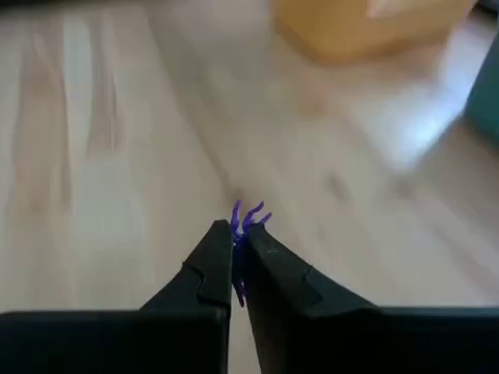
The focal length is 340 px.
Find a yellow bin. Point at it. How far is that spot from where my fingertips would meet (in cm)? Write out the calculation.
Where the fingertips would meet: at (245, 242), depth ≈ 10.9 cm
Yellow bin: at (346, 30), depth ≈ 29.3 cm
Ahead = object depth - fingertip depth = 29.3 - 10.9 = 18.4 cm
Right of the fingertips ≈ 10.7 cm
Down from the fingertips ≈ -15.4 cm
Total distance = √(ahead² + right² + down²) = √(18.4² + 10.7² + (-15.4)²) = 26.3 cm
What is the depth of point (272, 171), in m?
0.240
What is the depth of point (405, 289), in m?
0.182
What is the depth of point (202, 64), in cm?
33.3
